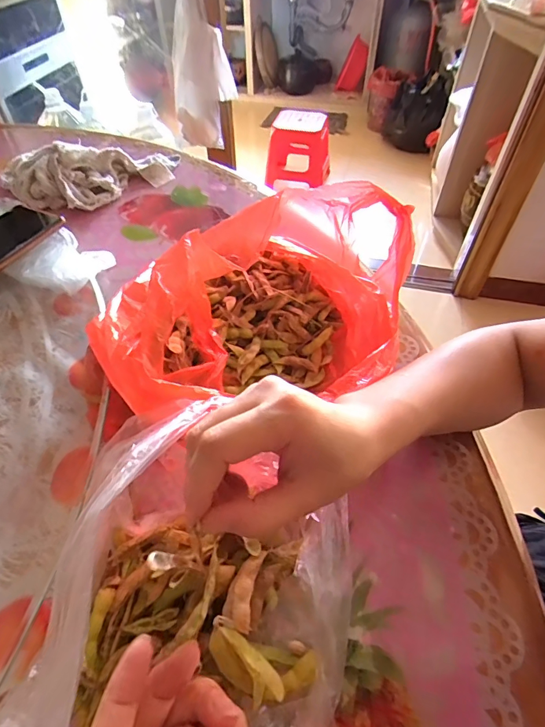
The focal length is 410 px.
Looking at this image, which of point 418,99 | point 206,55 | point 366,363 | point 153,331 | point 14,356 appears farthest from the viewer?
point 418,99

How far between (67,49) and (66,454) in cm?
160.5

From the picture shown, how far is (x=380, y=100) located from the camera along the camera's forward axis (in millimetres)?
2350

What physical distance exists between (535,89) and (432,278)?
0.651 m

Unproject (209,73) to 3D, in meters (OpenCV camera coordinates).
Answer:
(-0.178, -0.824, 1.163)

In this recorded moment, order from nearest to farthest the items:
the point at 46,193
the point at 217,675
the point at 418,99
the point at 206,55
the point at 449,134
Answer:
the point at 217,675
the point at 46,193
the point at 206,55
the point at 449,134
the point at 418,99

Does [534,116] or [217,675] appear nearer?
[217,675]

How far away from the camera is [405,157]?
7.586 feet

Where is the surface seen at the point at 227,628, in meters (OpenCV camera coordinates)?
(-0.025, 0.147, 0.227)

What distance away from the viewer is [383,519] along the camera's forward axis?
0.301 m

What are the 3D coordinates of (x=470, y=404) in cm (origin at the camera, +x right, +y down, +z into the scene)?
(15.1, 3.1, 31.3)

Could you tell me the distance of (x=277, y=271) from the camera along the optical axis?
42.9 cm

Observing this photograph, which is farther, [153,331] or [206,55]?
[206,55]

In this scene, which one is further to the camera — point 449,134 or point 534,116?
point 449,134

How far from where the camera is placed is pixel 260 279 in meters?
0.413

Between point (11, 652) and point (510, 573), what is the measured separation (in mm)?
321

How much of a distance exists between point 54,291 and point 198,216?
0.207 m

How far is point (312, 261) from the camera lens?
42.3cm

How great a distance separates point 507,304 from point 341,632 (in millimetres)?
1547

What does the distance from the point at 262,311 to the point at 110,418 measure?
0.170 metres

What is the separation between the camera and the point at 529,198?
1.244m

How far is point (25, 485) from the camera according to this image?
0.309 metres

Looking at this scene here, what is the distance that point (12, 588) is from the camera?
0.265m
